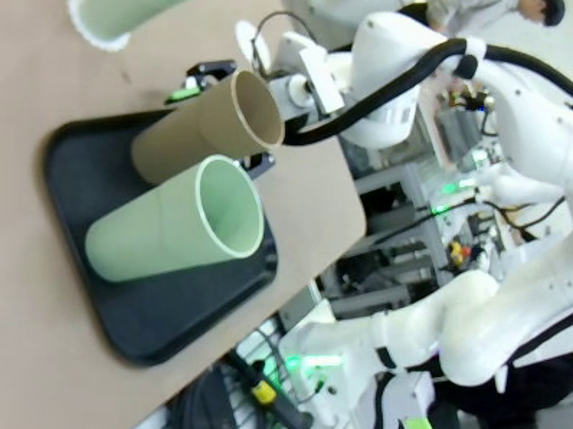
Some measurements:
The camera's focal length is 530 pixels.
Question: Is a small rightward camera yaw a good way to centre the cup?
Answer: no

Question: If this picture were projected onto a screen, which side would the cup be on for the audience in front: right or left?
Answer: left

